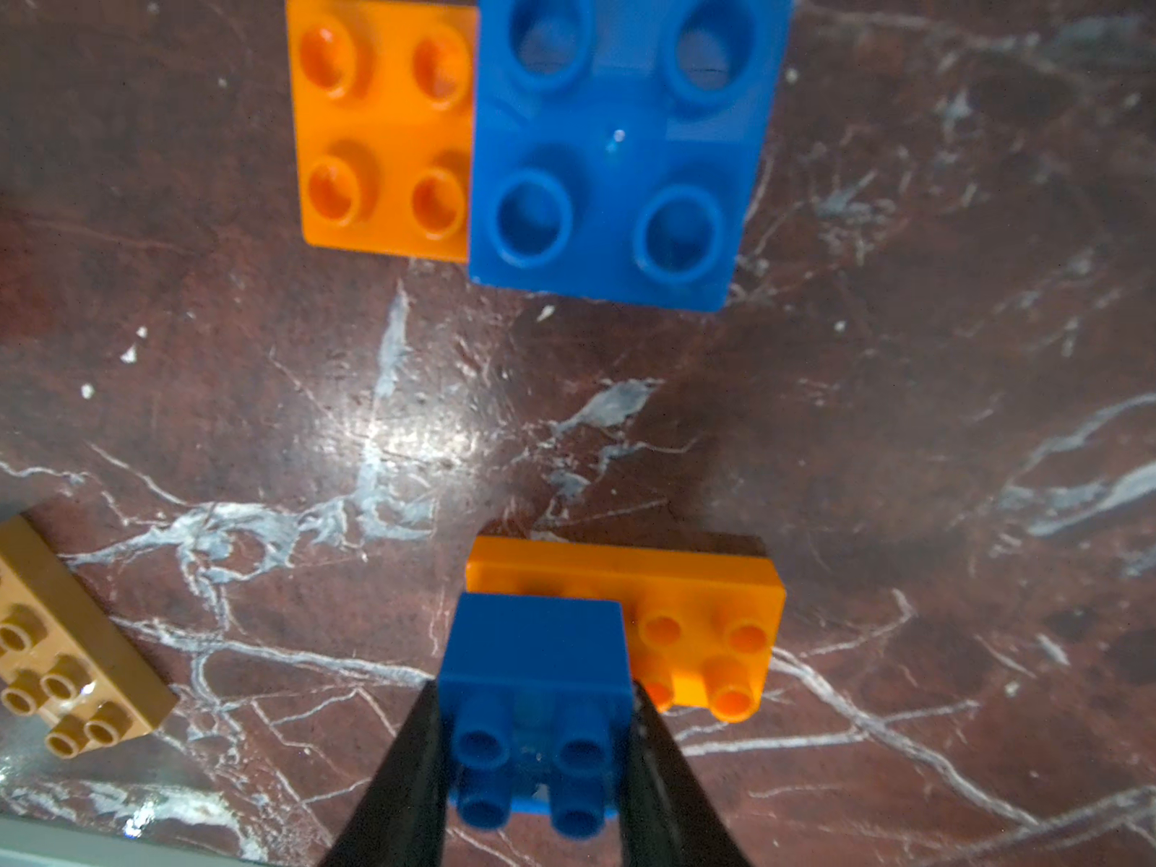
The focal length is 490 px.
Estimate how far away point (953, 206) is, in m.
0.077
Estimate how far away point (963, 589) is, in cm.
10.1
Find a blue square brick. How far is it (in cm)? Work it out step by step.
Position in the image: (534, 670)
Edges: (442, 710), (628, 722)
Span in pixels = sqrt((628 - 442)^2 + (722 - 710)^2) = 186 px
Actual span ≈ 3.1 cm
Depth = focal length * actual span / span in pixels = 490 * 3.1 / 186 = 8.2 cm
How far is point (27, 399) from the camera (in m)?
0.110
